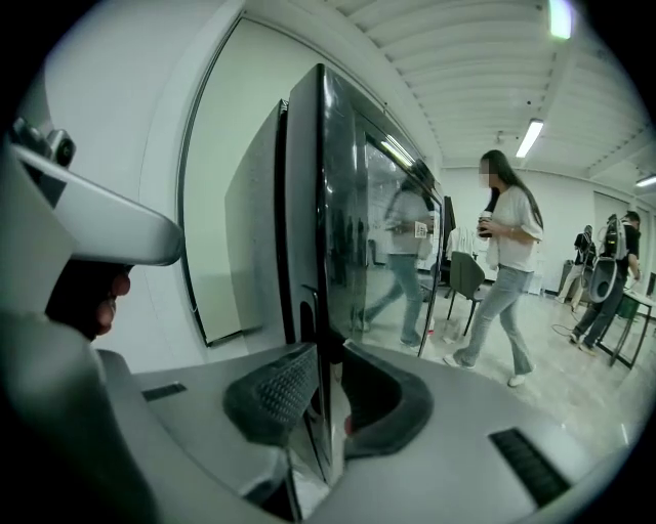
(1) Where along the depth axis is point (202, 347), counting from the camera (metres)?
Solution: 0.559 metres.
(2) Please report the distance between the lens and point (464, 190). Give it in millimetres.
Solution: 2791 millimetres.
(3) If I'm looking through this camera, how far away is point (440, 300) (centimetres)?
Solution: 203.1 centimetres.
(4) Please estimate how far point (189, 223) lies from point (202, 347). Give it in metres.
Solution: 0.563 metres.
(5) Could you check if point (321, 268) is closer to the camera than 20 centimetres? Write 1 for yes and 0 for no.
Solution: 1
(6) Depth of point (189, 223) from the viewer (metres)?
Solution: 0.487 metres.
